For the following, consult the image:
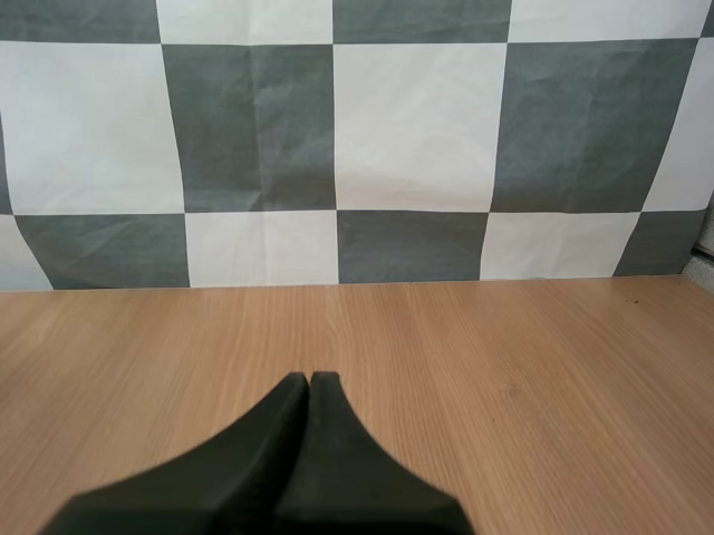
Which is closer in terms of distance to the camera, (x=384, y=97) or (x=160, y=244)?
(x=384, y=97)

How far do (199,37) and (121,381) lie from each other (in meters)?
0.307

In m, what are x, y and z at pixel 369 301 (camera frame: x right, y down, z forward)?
(0.010, 0.030, 0.440)

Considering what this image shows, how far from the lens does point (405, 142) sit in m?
0.422

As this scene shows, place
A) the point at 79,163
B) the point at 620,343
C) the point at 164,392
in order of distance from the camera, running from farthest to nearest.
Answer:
the point at 79,163 → the point at 620,343 → the point at 164,392

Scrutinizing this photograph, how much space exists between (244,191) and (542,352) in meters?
0.322

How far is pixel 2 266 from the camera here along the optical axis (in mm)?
443

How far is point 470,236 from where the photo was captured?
18.02 inches

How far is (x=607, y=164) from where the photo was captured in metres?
0.420

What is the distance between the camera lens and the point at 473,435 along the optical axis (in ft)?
0.955

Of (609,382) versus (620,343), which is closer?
(609,382)

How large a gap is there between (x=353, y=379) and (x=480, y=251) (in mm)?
214

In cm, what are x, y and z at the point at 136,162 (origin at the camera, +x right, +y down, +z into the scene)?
(-21.9, -10.9, 42.3)

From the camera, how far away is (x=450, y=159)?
0.426m

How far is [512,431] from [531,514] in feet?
0.196

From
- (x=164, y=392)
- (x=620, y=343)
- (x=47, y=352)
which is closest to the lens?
(x=164, y=392)

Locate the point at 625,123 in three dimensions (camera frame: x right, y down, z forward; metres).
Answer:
(0.249, -0.140, 0.402)

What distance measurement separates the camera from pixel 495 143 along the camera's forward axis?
418 millimetres

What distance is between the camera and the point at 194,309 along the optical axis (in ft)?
1.379

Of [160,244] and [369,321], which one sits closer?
[369,321]

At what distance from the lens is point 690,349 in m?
0.378

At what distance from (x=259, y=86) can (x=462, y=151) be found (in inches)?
8.04

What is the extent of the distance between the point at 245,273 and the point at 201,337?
100mm
